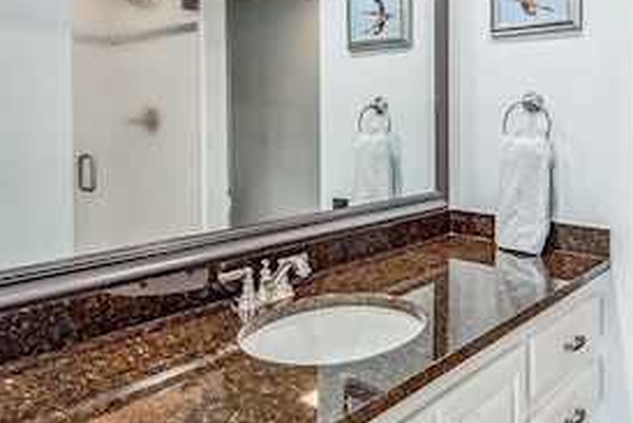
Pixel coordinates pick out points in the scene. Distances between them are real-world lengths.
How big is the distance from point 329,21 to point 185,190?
71cm

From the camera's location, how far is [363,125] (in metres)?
1.95

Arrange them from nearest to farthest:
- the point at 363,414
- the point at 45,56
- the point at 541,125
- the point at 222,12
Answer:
the point at 363,414
the point at 45,56
the point at 222,12
the point at 541,125

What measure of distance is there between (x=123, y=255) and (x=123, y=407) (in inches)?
15.9

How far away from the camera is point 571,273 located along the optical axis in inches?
65.0

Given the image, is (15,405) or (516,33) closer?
(15,405)

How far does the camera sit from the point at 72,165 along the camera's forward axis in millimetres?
1313

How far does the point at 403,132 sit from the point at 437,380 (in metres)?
1.04

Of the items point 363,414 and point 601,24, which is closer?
point 363,414

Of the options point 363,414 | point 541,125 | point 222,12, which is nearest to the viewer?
point 363,414

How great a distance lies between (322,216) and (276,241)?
0.69 feet

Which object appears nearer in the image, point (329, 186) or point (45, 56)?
point (45, 56)

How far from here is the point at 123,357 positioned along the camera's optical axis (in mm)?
1239

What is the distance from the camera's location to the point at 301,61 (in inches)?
69.9

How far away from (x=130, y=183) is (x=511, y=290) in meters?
0.97

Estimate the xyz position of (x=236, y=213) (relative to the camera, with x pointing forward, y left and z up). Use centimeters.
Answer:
(161, 20, 1)

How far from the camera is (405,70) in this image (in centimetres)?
200

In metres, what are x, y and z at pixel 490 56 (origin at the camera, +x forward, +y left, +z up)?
(1.96, -0.61, 0.54)

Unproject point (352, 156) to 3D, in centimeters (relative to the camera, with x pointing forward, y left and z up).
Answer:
(192, -12, 19)

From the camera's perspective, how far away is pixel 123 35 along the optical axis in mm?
1378

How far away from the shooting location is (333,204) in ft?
6.13

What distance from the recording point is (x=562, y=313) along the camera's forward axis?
1.62 meters

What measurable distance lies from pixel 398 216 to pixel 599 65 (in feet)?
2.63
